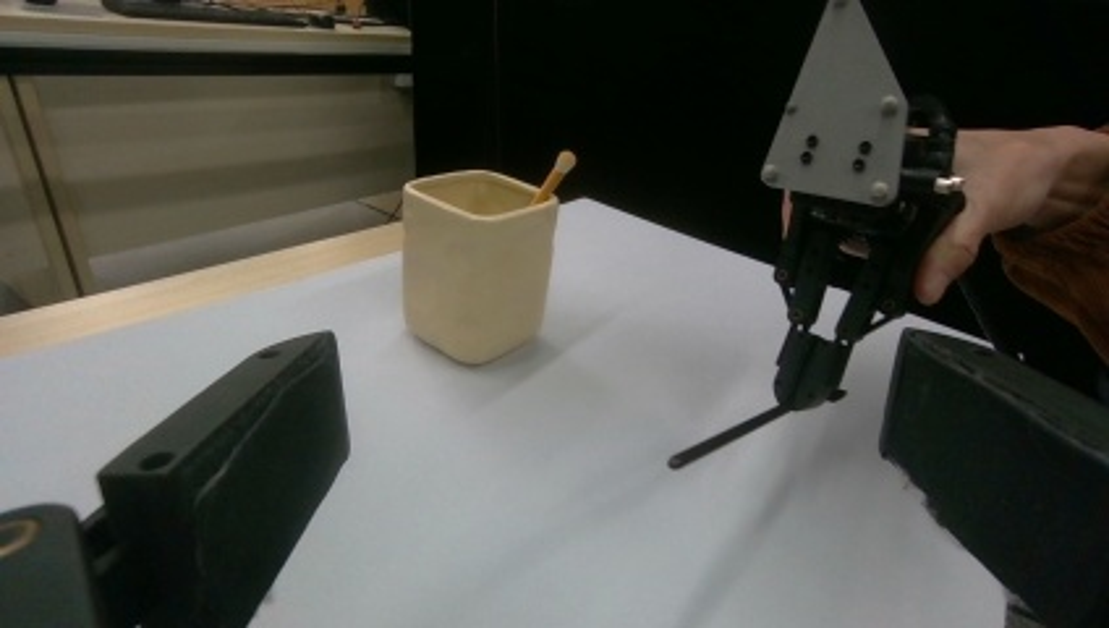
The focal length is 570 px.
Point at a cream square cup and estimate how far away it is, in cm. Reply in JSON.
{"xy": [479, 234], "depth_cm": 33.6}
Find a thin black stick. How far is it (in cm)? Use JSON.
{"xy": [686, 456], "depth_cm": 33.1}
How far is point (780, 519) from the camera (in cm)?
30.6
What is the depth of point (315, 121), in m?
1.552
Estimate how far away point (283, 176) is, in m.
1.546
